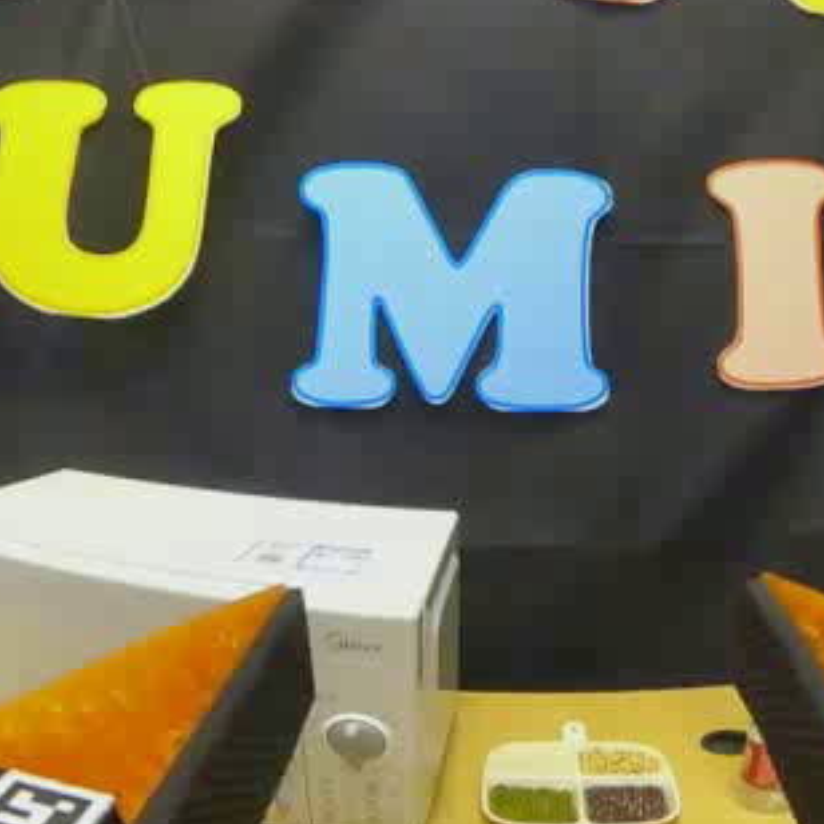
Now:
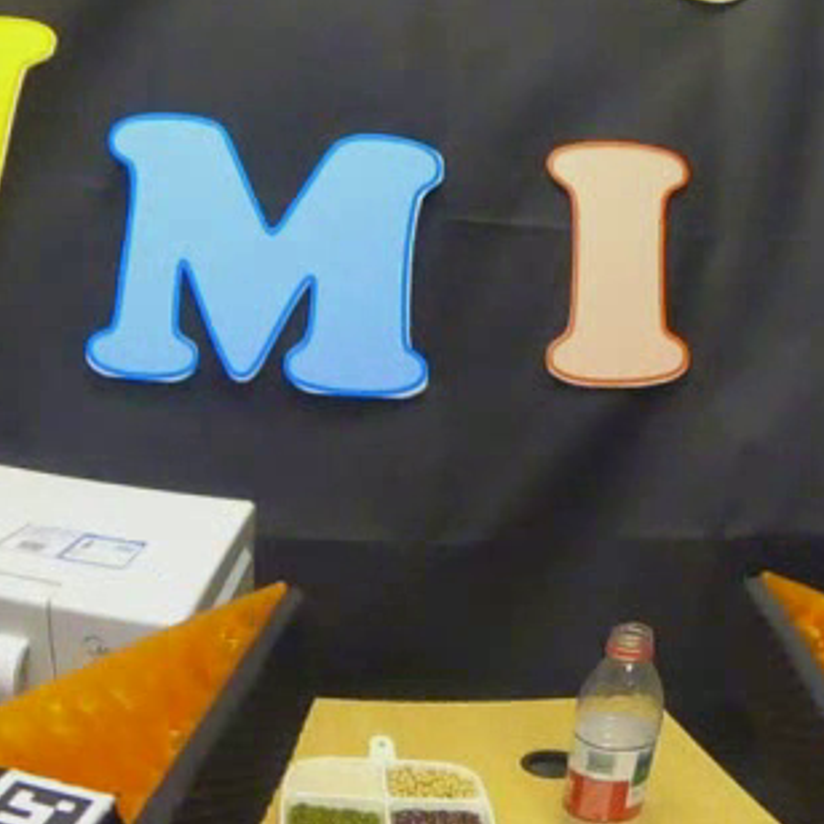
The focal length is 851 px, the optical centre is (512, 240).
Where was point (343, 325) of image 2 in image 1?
[529, 347]
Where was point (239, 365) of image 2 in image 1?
[434, 389]
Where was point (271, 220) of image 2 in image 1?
[456, 255]
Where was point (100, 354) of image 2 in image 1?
[305, 386]
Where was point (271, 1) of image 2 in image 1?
[437, 51]
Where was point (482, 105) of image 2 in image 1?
[642, 134]
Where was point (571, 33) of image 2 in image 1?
[717, 59]
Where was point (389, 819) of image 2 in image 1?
[581, 795]
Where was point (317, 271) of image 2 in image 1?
[502, 299]
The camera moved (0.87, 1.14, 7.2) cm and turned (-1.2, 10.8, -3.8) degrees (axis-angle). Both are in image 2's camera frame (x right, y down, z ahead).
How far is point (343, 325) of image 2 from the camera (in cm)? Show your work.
Match in image 1: (529, 347)
Lens distortion: too large to triangulate
Depth ≈ 84.3 cm
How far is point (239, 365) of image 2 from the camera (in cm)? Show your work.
Match in image 1: (434, 389)
Lens distortion: too large to triangulate
Depth ≈ 81.4 cm
